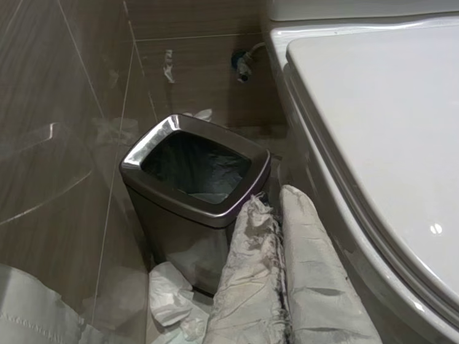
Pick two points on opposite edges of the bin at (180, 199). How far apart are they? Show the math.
Actual size ≈ 27.9 cm
Edges: (154, 257), (215, 124)
Size in the image = sqrt((215 - 154)^2 + (257 - 124)^2) = 146 px
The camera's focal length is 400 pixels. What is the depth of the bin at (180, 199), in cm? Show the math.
Distance from the camera = focal length * actual size / size in the image = 400 * 27.9 / 146 = 76.4 cm
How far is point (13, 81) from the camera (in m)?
0.34
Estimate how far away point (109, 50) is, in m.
0.67
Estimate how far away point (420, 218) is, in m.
0.38
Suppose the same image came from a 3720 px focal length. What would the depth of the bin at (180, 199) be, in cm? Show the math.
Distance from the camera = focal length * actual size / size in the image = 3720 * 27.9 / 146 = 710.9 cm
